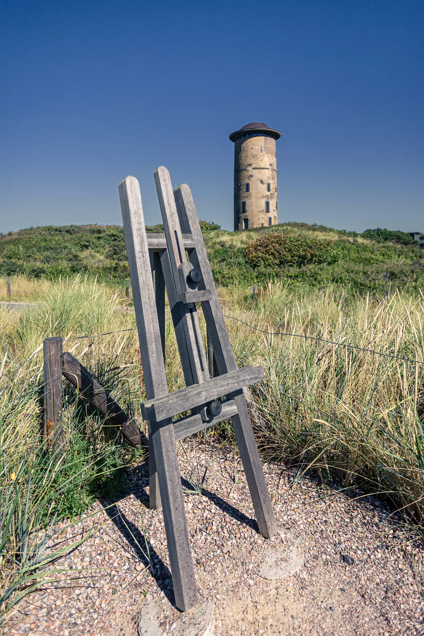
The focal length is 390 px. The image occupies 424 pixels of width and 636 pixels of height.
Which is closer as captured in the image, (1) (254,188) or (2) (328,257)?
(2) (328,257)

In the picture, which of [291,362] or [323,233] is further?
[323,233]

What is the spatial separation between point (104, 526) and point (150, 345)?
119 cm

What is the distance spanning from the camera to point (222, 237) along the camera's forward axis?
85.4 ft

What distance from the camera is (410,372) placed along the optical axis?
2.98 m

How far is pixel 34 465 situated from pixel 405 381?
2.40 m

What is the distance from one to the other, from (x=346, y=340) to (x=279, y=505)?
68.9 inches

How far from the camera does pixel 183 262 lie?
6.78 ft

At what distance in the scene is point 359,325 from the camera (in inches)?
153

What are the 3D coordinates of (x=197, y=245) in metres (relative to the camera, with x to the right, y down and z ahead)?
(-0.08, -0.41, 2.19)

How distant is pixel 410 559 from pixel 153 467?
1482mm

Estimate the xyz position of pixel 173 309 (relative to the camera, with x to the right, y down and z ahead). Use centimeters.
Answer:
(-21, -5, 211)

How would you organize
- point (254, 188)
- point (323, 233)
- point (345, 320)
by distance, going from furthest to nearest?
point (254, 188) > point (323, 233) > point (345, 320)

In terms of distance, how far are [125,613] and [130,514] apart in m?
0.63

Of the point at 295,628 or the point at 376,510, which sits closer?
the point at 295,628

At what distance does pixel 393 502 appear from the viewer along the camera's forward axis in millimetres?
2367

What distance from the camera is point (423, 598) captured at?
1.84 m

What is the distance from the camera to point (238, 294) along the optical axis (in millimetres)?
9000

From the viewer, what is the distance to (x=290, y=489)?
2.65 metres

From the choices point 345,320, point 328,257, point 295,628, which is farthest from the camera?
point 328,257

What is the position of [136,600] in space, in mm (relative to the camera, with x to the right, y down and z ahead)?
(-355, 1329, 1820)

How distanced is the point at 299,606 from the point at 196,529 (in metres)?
0.68

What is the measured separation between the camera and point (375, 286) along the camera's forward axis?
11.3m
